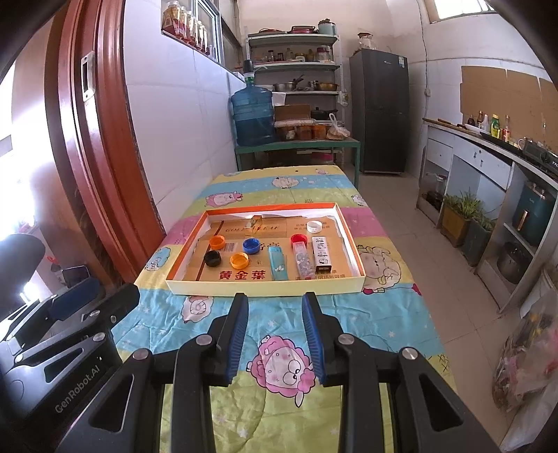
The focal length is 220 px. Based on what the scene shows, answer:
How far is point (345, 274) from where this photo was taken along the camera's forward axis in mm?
325

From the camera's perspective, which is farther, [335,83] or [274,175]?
[335,83]

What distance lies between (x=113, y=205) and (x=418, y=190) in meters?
2.382

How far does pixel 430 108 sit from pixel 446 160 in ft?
3.551

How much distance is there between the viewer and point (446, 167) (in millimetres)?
1048

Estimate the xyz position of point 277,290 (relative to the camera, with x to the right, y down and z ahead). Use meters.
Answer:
(0.001, 0.066, 0.293)

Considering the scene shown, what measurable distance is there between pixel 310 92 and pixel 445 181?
1.623m

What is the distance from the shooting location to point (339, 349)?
7.2cm

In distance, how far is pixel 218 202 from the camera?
0.592 metres

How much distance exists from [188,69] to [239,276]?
29.52 inches

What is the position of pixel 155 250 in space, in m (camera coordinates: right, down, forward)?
(-0.283, 0.016, 0.442)

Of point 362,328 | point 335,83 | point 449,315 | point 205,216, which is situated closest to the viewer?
point 362,328

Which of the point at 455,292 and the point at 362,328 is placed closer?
the point at 362,328

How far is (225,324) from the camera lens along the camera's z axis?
89 millimetres

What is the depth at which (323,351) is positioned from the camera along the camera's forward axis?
0.072 meters

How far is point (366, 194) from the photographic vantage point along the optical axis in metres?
1.770

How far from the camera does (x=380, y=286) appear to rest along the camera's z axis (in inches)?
11.67

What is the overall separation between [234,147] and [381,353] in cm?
138.3

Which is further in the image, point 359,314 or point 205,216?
point 205,216

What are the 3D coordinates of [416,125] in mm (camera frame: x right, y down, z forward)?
(1590, -1339, 1775)

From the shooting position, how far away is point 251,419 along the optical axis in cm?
16.6

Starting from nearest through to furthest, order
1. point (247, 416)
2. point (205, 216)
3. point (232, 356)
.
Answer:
1. point (232, 356)
2. point (247, 416)
3. point (205, 216)

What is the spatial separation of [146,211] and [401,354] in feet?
1.627
